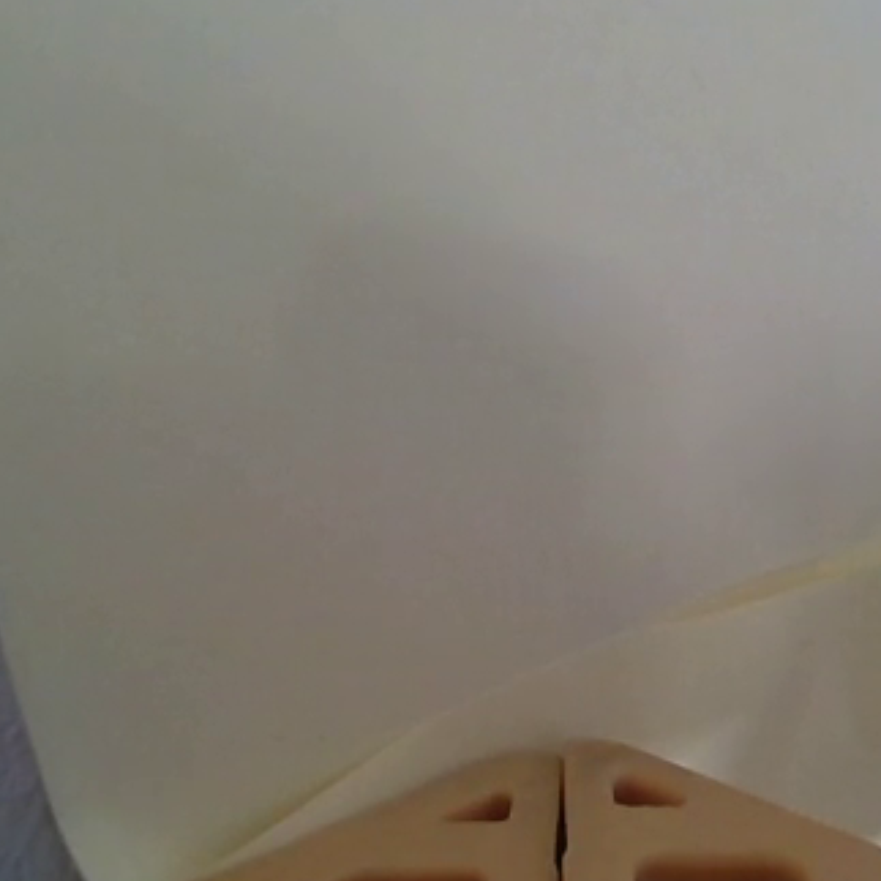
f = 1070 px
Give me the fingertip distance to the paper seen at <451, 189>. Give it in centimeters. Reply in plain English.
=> About 5.4 centimeters.
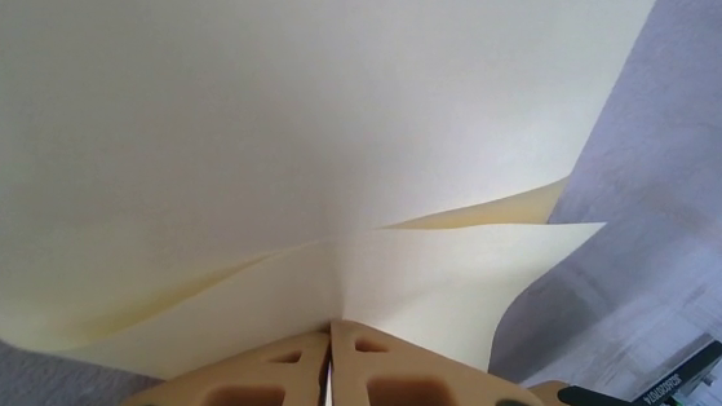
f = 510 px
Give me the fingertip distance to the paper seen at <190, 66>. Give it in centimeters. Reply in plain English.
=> About 6.1 centimeters.
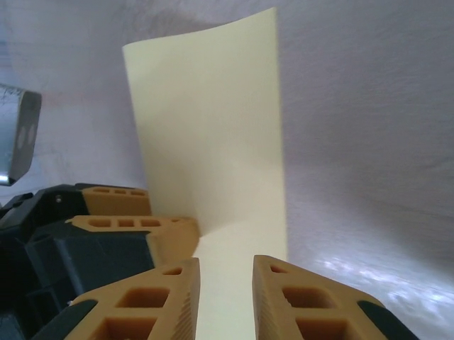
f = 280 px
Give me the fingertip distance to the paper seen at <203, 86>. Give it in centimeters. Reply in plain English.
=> About 9.2 centimeters.
